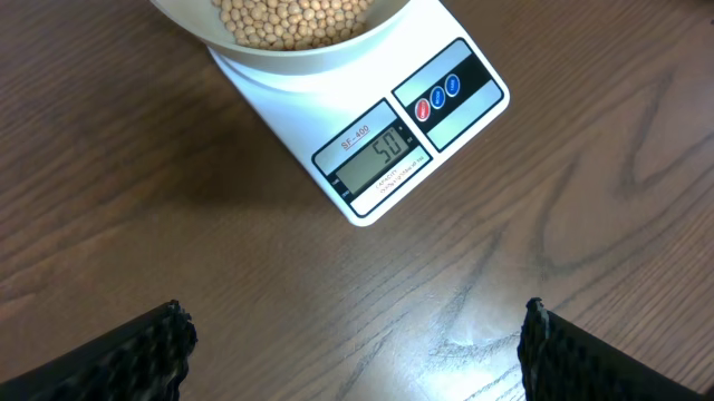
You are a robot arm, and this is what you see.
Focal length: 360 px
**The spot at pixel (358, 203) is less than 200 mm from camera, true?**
No.

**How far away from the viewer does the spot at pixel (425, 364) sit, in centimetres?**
Around 25.8 cm.

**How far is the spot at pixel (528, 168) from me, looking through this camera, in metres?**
Around 0.278 m.

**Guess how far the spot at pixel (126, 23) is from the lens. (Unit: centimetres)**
Around 26.6 cm.

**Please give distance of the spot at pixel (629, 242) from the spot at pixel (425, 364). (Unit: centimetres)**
Around 18.4 cm.

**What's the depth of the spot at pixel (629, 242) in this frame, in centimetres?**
Around 27.8 cm.

